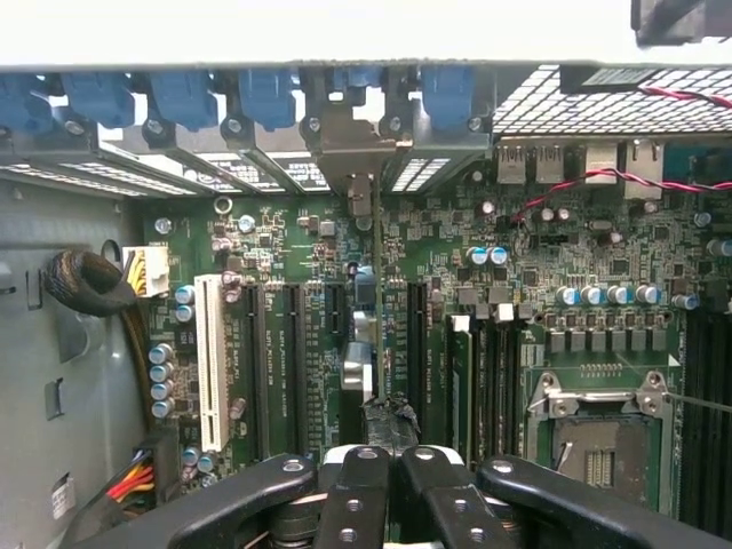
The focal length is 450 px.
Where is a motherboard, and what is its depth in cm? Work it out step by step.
Pixel: (522, 334)
Opposite edges: (151, 316), (682, 343)
Apparent size = sqrt((682 - 151)**2 + (343 - 316)**2) = 532 px
True size ~ 27.2 cm
Distance = focal length * true size / apparent size = 450 * 27.2 / 532 = 23.0 cm
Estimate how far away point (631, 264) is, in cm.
22.7
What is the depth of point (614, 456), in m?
0.232
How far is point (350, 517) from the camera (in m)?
0.081
